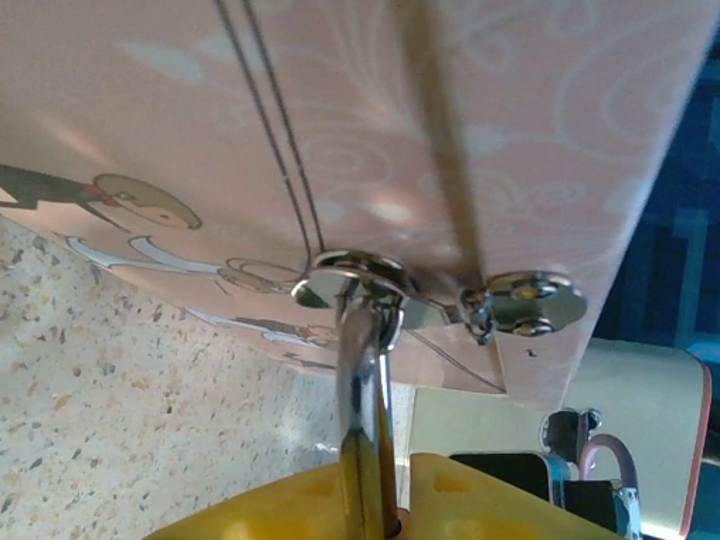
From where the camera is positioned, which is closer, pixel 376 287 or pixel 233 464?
pixel 376 287

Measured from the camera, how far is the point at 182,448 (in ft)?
0.51

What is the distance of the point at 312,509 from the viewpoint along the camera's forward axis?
0.07m

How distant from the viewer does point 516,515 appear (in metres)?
0.07

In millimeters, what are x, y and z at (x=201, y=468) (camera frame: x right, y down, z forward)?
(-47, 60, 165)

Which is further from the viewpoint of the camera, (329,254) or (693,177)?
(693,177)

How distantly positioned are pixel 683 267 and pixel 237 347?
572 millimetres

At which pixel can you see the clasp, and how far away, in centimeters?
[359, 282], 6.9 centimeters

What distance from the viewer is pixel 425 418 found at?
1.411 ft

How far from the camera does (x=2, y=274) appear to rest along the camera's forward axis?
9.8 cm

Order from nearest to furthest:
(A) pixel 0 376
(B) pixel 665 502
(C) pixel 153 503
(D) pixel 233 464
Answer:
(A) pixel 0 376 → (C) pixel 153 503 → (D) pixel 233 464 → (B) pixel 665 502

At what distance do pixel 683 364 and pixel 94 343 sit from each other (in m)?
0.39

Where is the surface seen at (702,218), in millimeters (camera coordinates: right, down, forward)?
(374, -56, 591)

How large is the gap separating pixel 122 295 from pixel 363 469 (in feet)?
0.27

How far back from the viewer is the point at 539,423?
39.7 cm

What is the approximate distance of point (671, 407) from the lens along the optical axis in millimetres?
367

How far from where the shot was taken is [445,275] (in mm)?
66

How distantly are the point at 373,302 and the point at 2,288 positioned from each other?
71mm
